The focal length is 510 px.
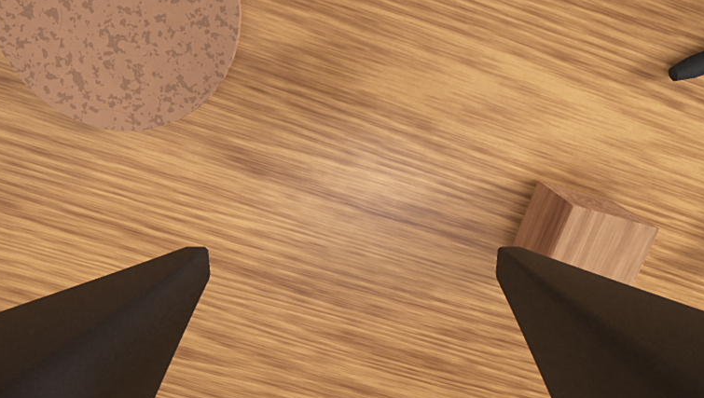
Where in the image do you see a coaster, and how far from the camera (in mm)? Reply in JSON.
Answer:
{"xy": [117, 39], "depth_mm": 179}

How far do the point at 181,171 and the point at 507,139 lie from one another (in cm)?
12.6

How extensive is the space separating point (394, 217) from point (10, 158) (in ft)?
0.49

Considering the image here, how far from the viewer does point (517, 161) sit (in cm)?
19.7

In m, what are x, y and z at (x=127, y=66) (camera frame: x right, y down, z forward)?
(-0.080, -0.047, 0.182)

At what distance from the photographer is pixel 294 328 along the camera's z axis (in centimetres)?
21.8

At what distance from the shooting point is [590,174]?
0.20m

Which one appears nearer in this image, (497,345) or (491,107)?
(491,107)

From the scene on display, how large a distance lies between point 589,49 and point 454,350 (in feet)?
0.44

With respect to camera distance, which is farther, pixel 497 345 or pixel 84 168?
pixel 497 345

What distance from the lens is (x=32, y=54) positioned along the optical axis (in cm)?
18.1

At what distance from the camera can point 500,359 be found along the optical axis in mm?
223

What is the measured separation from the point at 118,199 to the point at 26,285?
56 millimetres

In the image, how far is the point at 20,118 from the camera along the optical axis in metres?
0.19

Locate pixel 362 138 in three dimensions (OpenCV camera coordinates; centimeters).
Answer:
(0.4, -2.3, 19.4)

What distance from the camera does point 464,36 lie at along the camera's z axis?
0.603 feet

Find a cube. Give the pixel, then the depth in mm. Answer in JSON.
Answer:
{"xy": [586, 232], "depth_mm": 172}

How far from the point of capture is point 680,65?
182 millimetres
